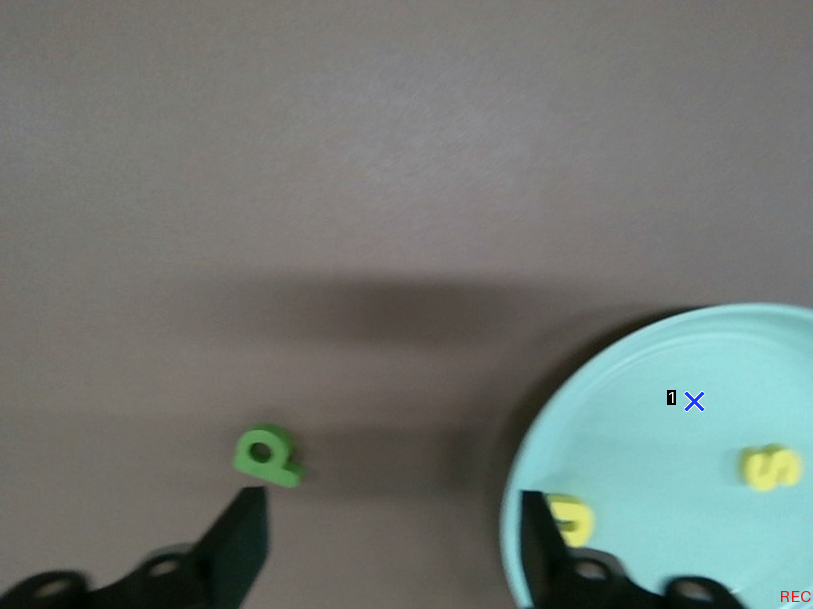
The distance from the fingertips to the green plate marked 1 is 15.4 centimeters.
